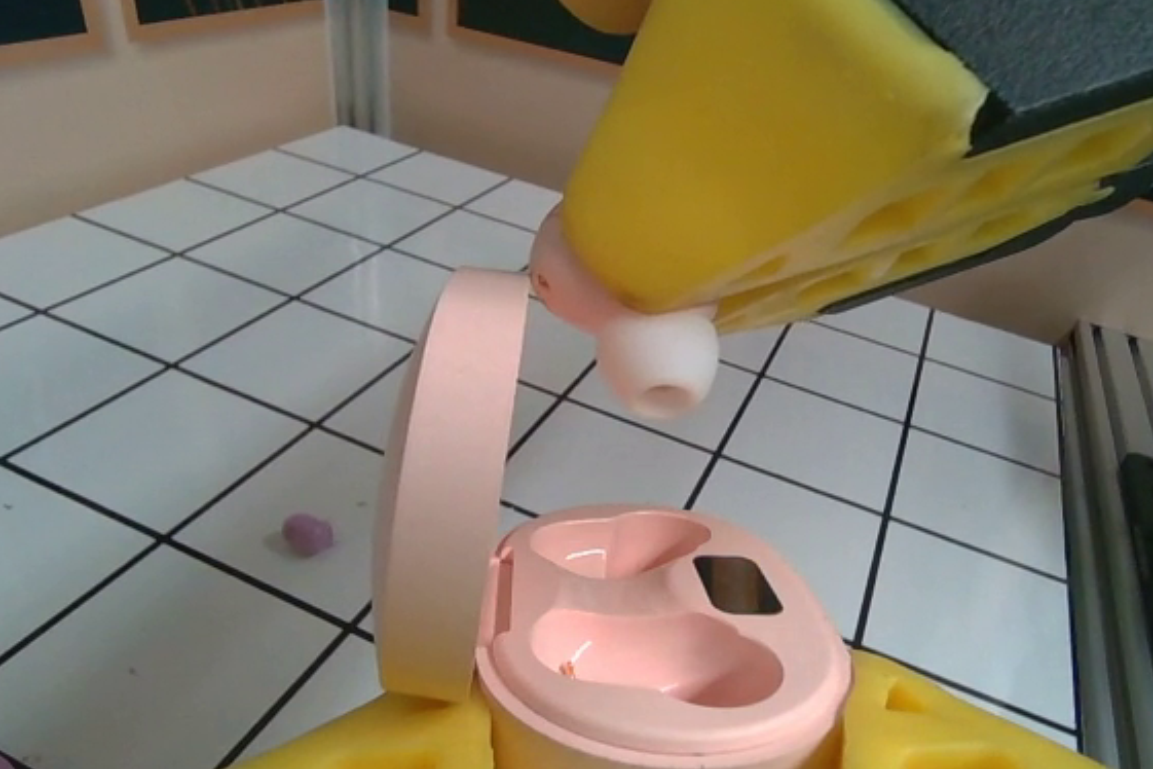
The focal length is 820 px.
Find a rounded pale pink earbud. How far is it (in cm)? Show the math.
Position in the image: (658, 358)
Edges: (530, 265), (710, 384)
Size in pixels = sqrt((710 - 530)^2 + (384 - 265)^2) = 216 px
Actual size ≈ 2.3 cm
Distance = focal length * actual size / size in pixels = 820 * 2.3 / 216 = 8.7 cm
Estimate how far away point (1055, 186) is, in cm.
9.3
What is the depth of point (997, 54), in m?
0.068
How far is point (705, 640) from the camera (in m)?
0.088
